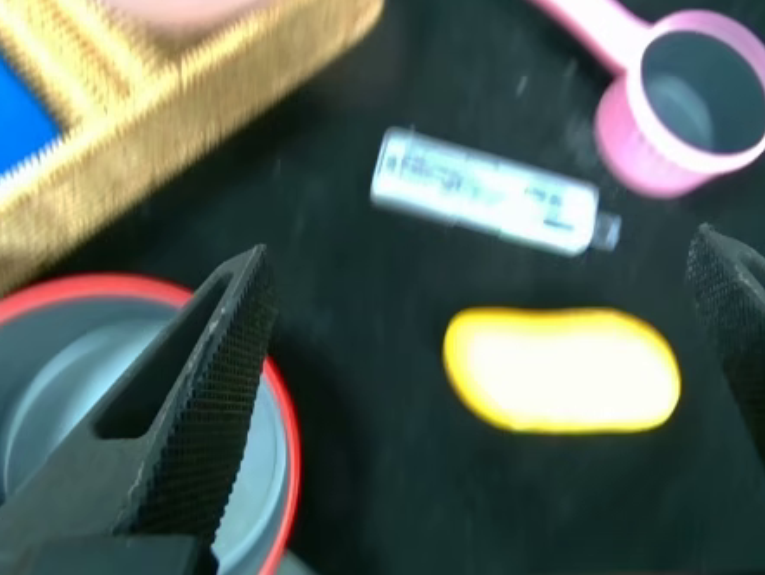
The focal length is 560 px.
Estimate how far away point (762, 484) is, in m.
0.314
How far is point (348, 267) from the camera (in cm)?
29.7
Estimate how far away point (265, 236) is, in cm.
29.2
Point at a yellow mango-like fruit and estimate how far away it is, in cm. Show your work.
Pixel: (556, 371)
Opposite edges: (447, 370), (677, 370)
Span in pixels = 677 − 447 = 230 px
Actual span ≈ 11.4 cm
Distance = focal length × actual span / span in pixels = 560 × 11.4 / 230 = 27.8 cm
